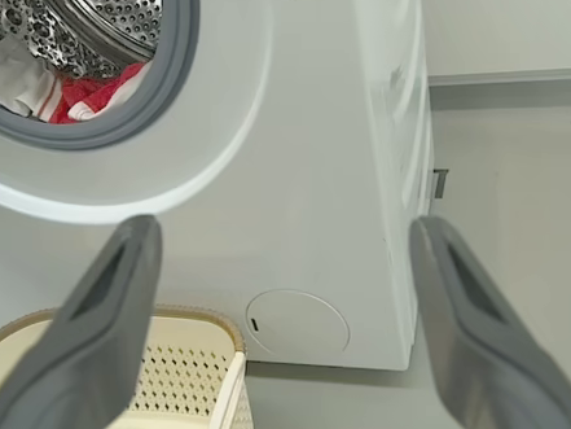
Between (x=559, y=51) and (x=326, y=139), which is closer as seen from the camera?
(x=326, y=139)

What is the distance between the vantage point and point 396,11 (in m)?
0.576

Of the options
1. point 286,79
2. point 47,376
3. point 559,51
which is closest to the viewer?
point 47,376

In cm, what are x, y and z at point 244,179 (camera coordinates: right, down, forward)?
(-3.5, -3.0, 53.0)

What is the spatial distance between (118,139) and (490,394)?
520 millimetres

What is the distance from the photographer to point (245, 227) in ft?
1.851

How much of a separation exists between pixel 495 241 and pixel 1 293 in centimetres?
58.6

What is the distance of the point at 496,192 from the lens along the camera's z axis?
897mm

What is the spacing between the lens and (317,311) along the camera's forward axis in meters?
0.610

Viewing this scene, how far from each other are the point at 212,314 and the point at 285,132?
0.609 feet

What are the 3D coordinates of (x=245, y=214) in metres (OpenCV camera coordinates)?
(-0.036, -0.001, 0.555)

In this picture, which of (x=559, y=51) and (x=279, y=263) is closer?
(x=279, y=263)

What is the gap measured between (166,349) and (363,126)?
0.979 feet

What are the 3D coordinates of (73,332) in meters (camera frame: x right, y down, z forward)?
(-0.027, 0.015, 0.080)

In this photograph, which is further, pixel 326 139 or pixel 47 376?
pixel 326 139

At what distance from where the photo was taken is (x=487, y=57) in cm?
101.3

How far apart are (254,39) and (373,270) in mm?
224

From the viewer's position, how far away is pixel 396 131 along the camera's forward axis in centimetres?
55.7

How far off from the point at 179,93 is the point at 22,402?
463 millimetres

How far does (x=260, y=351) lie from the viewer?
66.2 centimetres

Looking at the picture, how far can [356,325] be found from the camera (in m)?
0.610

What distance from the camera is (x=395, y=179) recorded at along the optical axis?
0.546m

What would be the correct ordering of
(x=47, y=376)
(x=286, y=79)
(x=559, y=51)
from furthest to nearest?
(x=559, y=51) → (x=286, y=79) → (x=47, y=376)
